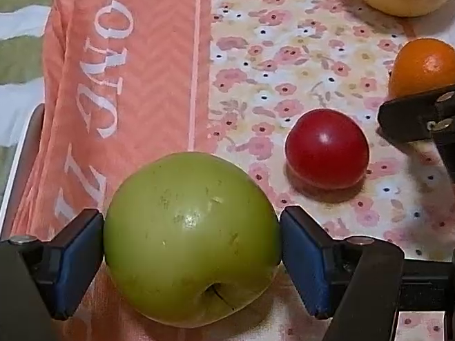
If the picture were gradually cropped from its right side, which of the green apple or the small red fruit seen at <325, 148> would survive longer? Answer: The green apple.
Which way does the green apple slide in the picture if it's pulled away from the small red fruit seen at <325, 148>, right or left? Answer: Left.
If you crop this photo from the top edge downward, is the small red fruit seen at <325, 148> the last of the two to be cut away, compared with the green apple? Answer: No.
